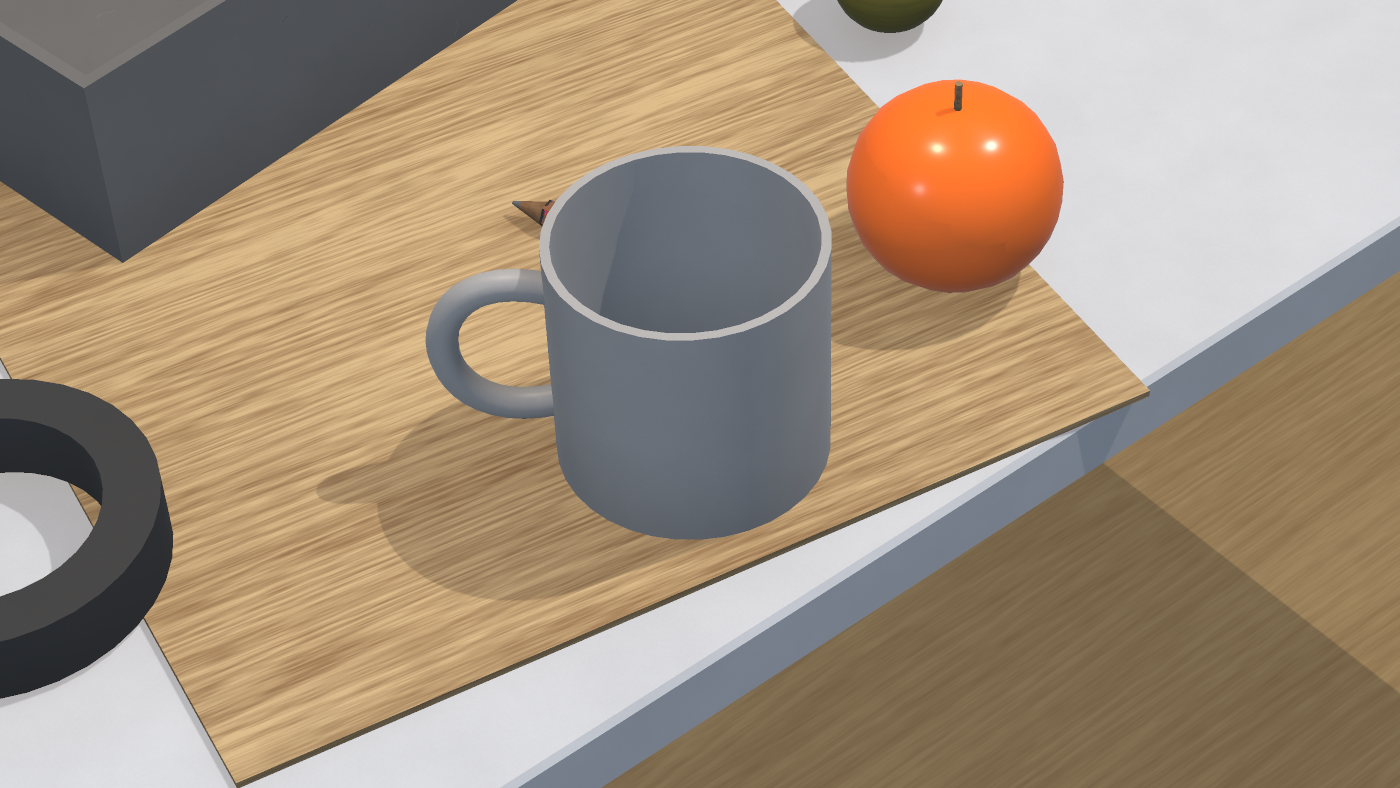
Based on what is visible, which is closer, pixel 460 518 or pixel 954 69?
pixel 460 518

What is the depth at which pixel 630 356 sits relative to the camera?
84.4 cm

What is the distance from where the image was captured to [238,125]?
100.3cm

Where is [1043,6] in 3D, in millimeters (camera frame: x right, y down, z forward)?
(126, -143, 1082)

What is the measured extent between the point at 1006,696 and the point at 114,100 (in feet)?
3.290

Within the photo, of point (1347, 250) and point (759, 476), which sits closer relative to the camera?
point (759, 476)

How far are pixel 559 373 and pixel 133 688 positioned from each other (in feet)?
0.510

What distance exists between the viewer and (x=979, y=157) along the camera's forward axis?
3.034 feet

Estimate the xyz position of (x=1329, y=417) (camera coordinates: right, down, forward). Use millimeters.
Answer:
(428, 16, 2001)

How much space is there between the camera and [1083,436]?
0.933m

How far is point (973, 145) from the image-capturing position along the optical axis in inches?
36.45

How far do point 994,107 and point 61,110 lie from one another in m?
0.303

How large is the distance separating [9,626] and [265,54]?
0.243 m

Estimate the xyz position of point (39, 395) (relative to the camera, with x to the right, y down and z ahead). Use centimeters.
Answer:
(-20.5, 0.0, 91.2)

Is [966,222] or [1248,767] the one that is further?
[1248,767]

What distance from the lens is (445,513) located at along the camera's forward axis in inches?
35.60

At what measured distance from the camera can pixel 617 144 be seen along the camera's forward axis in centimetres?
102.8

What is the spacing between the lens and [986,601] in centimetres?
189.1

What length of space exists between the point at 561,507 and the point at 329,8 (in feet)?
0.708

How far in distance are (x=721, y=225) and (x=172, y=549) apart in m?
0.196

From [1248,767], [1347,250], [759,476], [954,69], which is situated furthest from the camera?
[1248,767]

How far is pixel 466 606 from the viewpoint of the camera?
87.7 centimetres

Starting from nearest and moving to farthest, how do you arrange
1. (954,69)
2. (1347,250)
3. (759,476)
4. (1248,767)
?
(759,476), (1347,250), (954,69), (1248,767)
